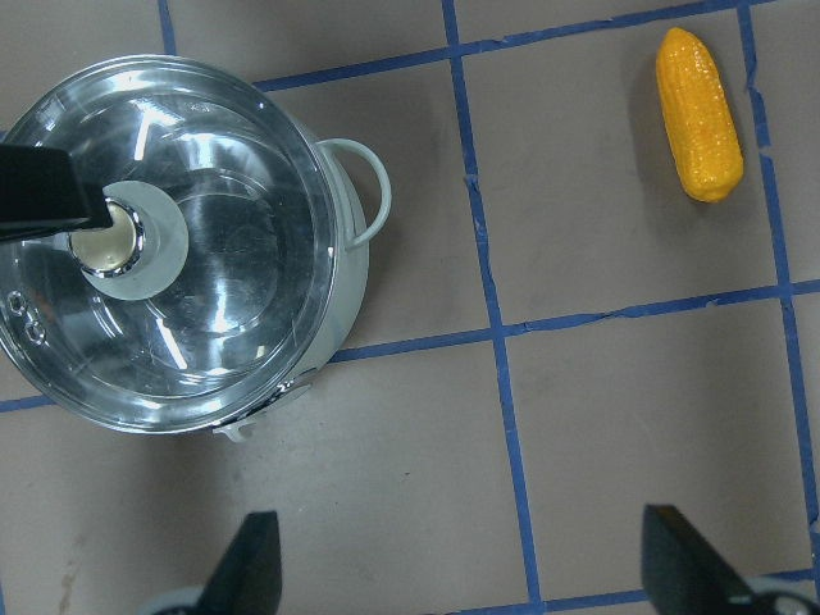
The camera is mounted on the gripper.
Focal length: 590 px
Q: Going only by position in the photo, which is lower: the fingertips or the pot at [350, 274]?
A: The fingertips.
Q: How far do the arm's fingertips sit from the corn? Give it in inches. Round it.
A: 16 inches.
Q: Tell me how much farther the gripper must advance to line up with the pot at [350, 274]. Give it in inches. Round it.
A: 11 inches.
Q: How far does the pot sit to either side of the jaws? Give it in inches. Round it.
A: Left: 2 inches.
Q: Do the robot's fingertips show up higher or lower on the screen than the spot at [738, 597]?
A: Higher.
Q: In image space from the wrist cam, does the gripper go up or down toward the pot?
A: Up.
